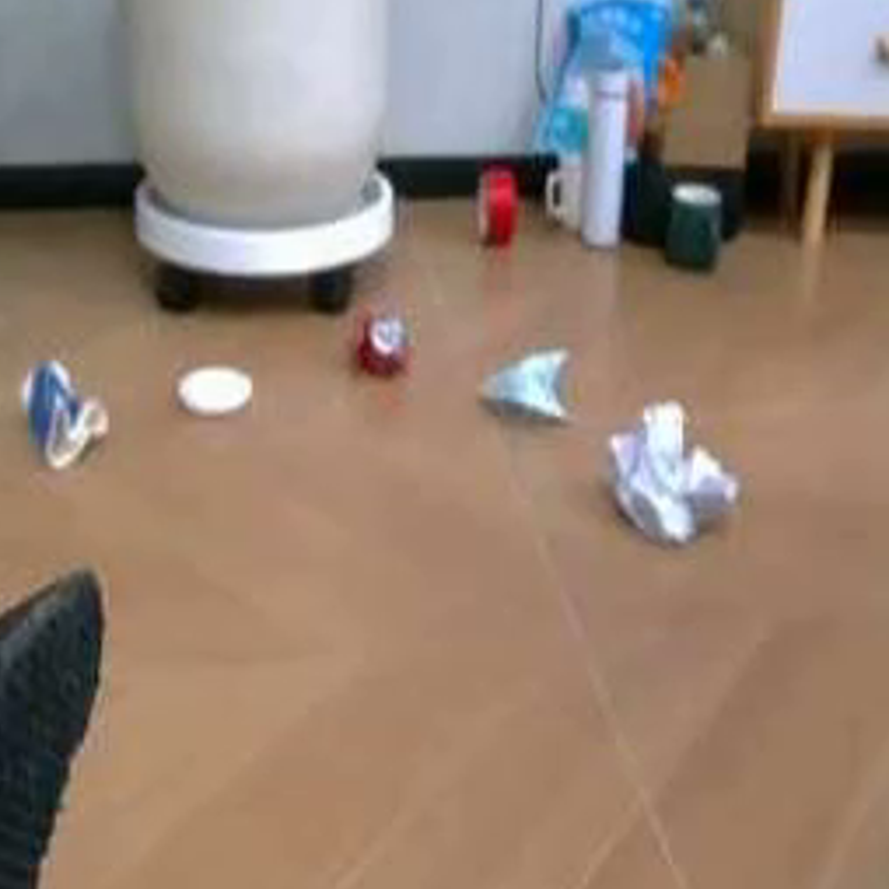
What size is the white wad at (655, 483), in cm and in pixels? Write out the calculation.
Actual size ≈ 10.8 cm
Endpoints: (621, 510), (702, 449)
Size in pixels = √((702 - 621)² + (510 - 449)²) = 101 px
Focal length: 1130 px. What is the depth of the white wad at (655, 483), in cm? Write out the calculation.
Distance from the camera = focal length · actual size / size in pixels = 1130 · 10.8 / 101 = 120.8 cm
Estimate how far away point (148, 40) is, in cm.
149.6
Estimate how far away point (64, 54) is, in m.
1.881
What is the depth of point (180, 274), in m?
1.634
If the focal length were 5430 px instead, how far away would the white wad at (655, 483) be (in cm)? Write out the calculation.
Distance from the camera = focal length · actual size / size in pixels = 5430 · 10.8 / 101 = 580.6 cm
